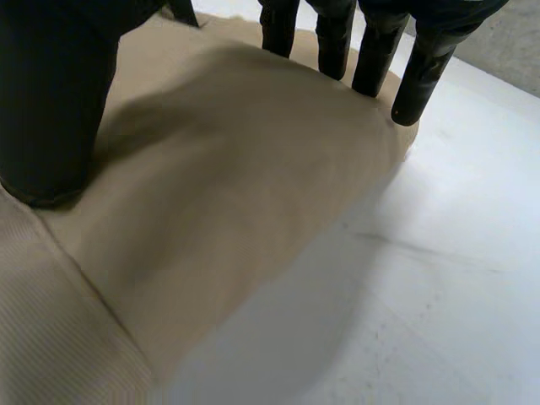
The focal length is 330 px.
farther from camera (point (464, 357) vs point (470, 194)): Point (470, 194).
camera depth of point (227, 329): 113 mm.
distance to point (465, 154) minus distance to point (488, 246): 82 mm.
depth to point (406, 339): 127 mm.
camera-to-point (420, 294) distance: 146 mm.
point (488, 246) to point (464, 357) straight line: 81 mm.
